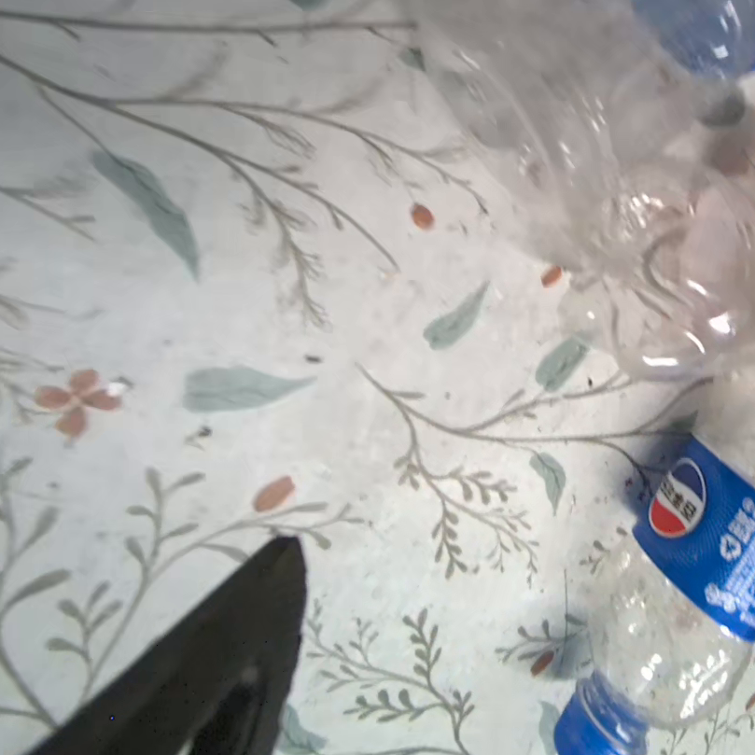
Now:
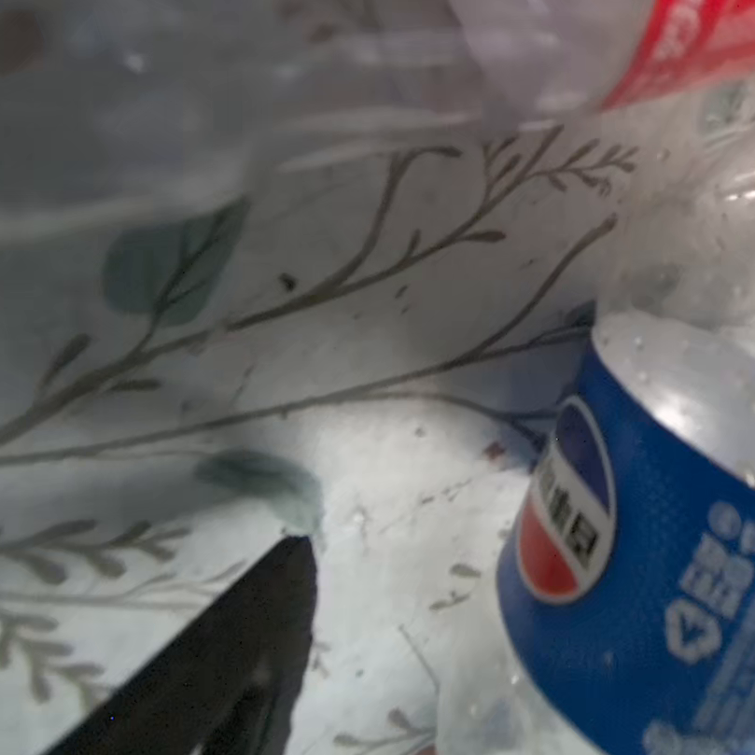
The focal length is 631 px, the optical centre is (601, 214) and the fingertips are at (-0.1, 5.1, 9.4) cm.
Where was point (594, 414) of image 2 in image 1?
[698, 465]
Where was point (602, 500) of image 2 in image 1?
[699, 495]
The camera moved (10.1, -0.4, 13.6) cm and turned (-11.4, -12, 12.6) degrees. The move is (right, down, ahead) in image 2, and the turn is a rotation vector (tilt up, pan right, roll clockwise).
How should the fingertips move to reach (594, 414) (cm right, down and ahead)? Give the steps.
Same point in image 1: (698, 465)
Lens distortion: small
Without the rotation = (698, 465) rotated by (11.4, 12, -12.6) degrees = (870, 299)
Parallax in x = 870 - 594 = 276 px
Pixels from centre = 870 - 601 = 269 px
Depth = (focal length * move right - pixels from centre * move ahead) / parallax = (631 * 10.1 - 269 * 13.6) / 276 = (6373.1 - 3658.4) / 276 = 2714.7 / 276 = 9.8 cm
Right of the camera ~ -0.1 cm
Down from the camera ~ 2.9 cm
From the fingertips = (right, down, depth) - fingertips = (-0.1, 2.9, 9.8) - (-0.1, 5.1, 9.4) = (0.0, -2.2, 0.4) cm
Would closing now pinch that exact spot? maybe
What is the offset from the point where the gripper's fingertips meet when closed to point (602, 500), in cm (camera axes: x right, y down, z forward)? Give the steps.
Same point in image 1: (699, 495)
Lens distortion: small
Without the rotation = (699, 495) rotated by (11.4, 12, -12.6) degrees = (876, 327)
Parallax in x = 876 - 602 = 274 px
Pixels from centre = 876 - 601 = 275 px
Depth = (focal length * move right - pixels from centre * move ahead) / parallax = (631 * 10.1 - 275 * 13.6) / 274 = (6373.1 - 3740) / 274 = 2633.1 / 274 = 9.6 cm
Right of the camera ~ 0.0 cm
Down from the camera ~ 4.1 cm
From the fingertips = (right, down, depth) - fingertips = (0.0, 4.1, 9.6) - (-0.1, 5.1, 9.4) = (0.1, -1.0, 0.2) cm
Would closing now pinch that exact spot? maybe
